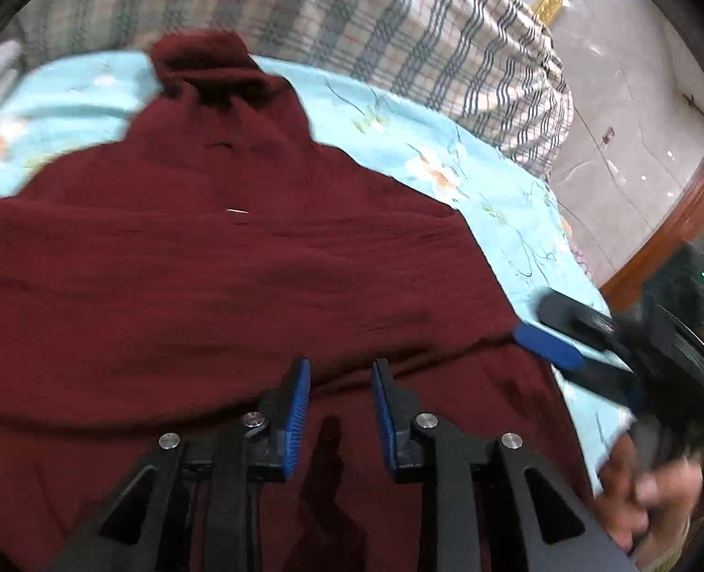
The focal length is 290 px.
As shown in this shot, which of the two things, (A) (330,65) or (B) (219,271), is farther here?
(A) (330,65)

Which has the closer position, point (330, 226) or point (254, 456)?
point (254, 456)

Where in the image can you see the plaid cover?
[392,37]

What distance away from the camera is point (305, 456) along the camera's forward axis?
0.115 meters

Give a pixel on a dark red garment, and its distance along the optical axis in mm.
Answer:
(216, 269), 143 mm

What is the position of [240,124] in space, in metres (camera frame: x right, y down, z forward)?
(-0.102, -0.151, 0.221)

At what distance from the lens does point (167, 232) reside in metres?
0.142

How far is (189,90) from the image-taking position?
19.9 cm

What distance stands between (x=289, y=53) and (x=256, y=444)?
0.503 metres

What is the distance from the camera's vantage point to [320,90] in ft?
1.151

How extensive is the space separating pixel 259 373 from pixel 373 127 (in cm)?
37.4

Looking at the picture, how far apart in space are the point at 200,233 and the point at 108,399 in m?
0.107

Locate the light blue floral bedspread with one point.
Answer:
[484,190]

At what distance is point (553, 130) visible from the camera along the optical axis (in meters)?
0.661

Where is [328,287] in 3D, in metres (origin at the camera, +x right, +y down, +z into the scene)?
(-0.014, 0.001, 0.168)

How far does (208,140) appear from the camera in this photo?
20.0cm

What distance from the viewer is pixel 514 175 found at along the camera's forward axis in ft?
1.925

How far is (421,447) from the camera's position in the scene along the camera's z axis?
0.070 m

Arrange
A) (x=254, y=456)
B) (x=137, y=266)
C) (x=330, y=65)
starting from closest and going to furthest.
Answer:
(x=254, y=456)
(x=137, y=266)
(x=330, y=65)

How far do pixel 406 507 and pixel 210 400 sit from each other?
11.0cm
